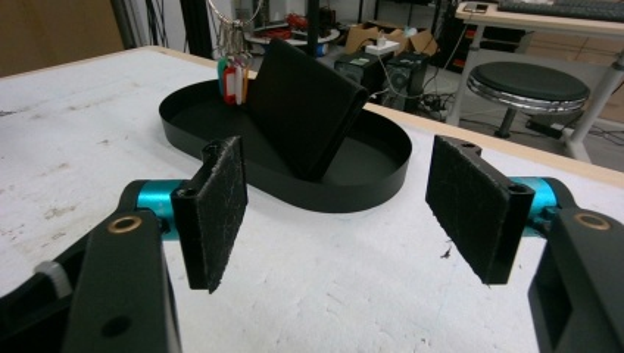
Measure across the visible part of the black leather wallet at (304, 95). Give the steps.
Actual size ≈ 9.7 cm
Edges: (275, 146), (322, 64)
Size in pixels = sqrt((322 - 275)^2 + (146 - 64)^2) = 95 px
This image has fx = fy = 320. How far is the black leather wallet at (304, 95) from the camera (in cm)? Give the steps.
Depth = focal length * actual size / size in pixels = 320 * 9.7 / 95 = 32.7 cm
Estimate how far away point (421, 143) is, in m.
0.370
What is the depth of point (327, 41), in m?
2.801
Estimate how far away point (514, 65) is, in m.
1.027
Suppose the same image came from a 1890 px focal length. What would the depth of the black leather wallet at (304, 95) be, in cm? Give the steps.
Depth = focal length * actual size / size in pixels = 1890 * 9.7 / 95 = 193.0 cm
